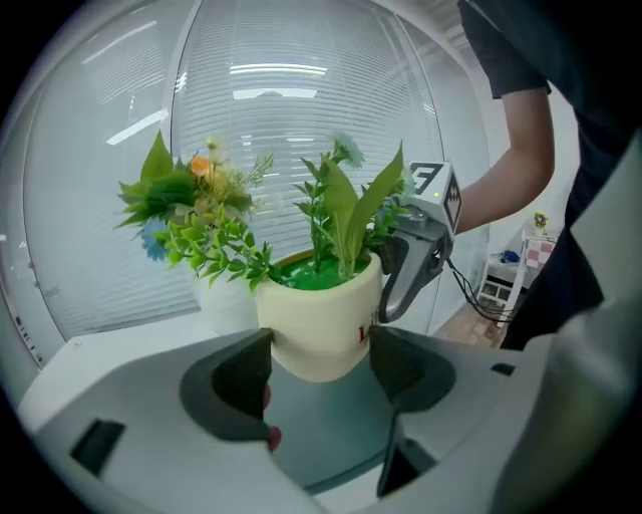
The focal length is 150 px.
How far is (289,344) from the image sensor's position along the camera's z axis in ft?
0.27

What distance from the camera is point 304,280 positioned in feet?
0.32

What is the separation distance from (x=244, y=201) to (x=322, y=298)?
0.20 meters

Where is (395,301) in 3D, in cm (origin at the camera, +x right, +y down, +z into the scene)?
(5.4, 3.4, 10.2)

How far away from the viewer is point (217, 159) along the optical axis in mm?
157

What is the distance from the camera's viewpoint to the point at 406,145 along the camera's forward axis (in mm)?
488

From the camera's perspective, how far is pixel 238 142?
1.004 feet

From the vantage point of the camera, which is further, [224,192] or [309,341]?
[224,192]

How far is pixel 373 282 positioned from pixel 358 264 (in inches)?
0.72

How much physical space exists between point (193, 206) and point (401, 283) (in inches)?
9.69

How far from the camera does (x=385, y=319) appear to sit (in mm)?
101

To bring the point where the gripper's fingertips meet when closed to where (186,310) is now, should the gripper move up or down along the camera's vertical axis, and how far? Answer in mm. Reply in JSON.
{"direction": "down", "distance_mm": 107}

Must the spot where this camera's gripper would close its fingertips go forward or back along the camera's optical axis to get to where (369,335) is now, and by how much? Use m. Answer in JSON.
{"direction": "back", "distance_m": 0.021}

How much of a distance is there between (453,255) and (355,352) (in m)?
1.03

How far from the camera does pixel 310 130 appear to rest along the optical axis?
0.36 m

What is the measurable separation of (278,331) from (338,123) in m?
0.56

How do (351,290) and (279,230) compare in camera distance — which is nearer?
(351,290)

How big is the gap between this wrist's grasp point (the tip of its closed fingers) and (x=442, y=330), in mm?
1332

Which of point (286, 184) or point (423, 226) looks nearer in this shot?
point (423, 226)

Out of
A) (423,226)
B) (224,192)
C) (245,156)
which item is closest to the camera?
(423,226)

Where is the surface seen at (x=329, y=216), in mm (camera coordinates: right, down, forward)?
(5, -25, 94)

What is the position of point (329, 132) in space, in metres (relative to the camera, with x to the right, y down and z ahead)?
(0.022, -0.378, 0.383)

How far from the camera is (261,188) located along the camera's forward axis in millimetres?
364

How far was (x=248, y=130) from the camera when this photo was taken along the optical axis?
305mm

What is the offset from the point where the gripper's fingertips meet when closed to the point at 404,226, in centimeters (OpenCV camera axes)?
(7.8, -8.5, 3.5)

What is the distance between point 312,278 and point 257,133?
439mm

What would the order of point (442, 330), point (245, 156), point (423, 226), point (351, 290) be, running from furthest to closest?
point (442, 330) > point (245, 156) > point (423, 226) > point (351, 290)
